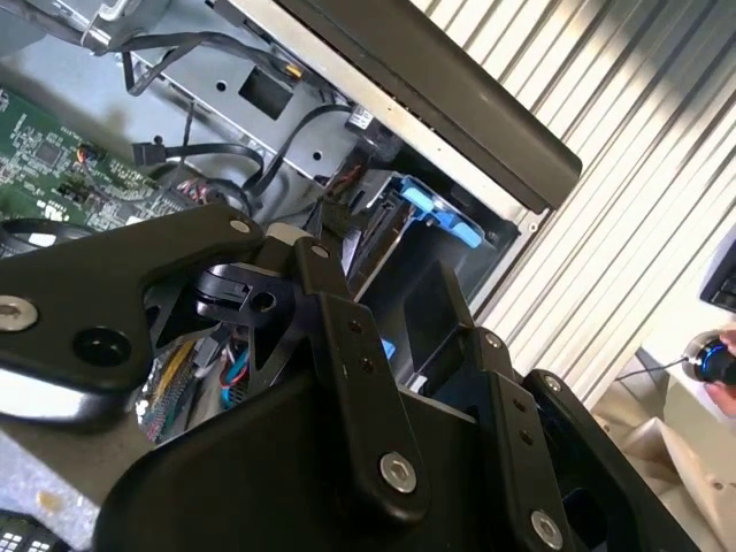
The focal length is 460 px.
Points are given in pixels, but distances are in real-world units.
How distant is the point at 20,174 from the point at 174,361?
16.3cm

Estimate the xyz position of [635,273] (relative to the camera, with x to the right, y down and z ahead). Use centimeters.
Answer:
(26.4, -0.2, 44.3)

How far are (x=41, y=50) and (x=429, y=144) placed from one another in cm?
26.8

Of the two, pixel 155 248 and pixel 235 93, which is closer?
pixel 155 248

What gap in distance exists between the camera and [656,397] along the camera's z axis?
2.422 ft

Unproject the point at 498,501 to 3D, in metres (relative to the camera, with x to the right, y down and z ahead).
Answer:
(0.021, 0.036, 0.072)

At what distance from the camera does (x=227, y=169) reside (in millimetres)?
330

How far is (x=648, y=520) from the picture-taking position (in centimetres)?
8.4

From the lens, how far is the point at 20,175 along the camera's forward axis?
0.965ft

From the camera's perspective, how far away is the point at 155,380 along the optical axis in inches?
10.66

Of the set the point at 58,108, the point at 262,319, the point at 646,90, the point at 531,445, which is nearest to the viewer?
the point at 531,445

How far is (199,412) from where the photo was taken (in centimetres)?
29.8

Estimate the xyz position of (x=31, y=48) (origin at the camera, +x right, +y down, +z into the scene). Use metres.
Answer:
(-0.214, -0.145, 0.289)

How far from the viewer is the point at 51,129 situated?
0.961 ft

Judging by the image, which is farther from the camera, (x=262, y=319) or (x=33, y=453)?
(x=262, y=319)

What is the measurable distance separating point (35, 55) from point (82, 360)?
32.6 cm

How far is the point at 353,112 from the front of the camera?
22.5 centimetres

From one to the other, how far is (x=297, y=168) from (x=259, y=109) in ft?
0.121

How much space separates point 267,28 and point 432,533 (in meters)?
0.178

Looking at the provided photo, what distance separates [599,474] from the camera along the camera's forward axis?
0.303ft

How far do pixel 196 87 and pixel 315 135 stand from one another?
0.066 metres

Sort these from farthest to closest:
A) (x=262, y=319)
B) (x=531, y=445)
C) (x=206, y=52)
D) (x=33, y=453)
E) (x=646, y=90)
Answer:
(x=646, y=90) → (x=206, y=52) → (x=262, y=319) → (x=531, y=445) → (x=33, y=453)

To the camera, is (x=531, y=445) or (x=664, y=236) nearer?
(x=531, y=445)
